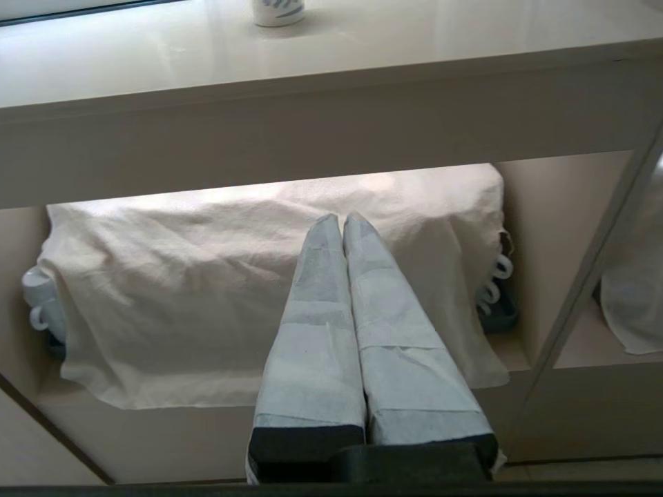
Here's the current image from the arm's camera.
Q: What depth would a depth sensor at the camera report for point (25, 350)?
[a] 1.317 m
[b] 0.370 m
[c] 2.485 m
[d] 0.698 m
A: d
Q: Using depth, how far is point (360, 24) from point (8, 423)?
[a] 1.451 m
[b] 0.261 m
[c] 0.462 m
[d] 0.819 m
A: d
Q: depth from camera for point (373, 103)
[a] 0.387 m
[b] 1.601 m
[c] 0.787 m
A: a
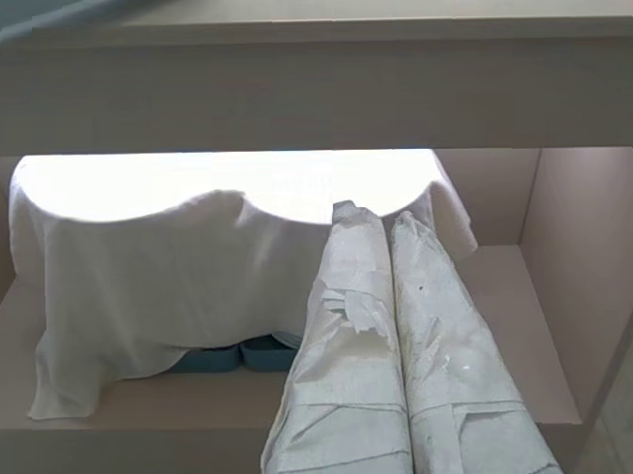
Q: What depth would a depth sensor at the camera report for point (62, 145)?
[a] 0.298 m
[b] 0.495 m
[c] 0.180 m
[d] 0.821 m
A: b
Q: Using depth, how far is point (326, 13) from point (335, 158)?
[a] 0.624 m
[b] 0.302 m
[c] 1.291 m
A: b
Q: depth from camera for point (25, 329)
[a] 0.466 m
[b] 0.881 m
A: b
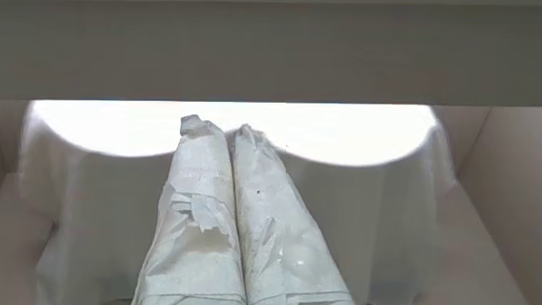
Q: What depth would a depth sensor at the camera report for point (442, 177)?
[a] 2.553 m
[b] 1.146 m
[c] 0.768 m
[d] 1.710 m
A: c
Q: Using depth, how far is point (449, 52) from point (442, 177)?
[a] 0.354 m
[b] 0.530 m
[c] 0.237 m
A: a
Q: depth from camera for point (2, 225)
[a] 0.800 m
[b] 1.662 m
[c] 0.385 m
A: a
